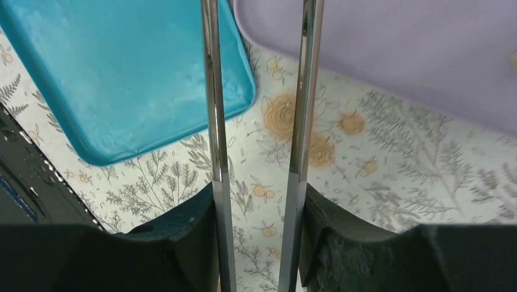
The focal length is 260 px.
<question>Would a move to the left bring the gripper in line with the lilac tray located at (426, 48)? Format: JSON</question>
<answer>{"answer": false}</answer>
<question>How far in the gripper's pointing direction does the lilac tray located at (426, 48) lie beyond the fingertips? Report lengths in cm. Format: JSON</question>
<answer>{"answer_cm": 11.1}</answer>
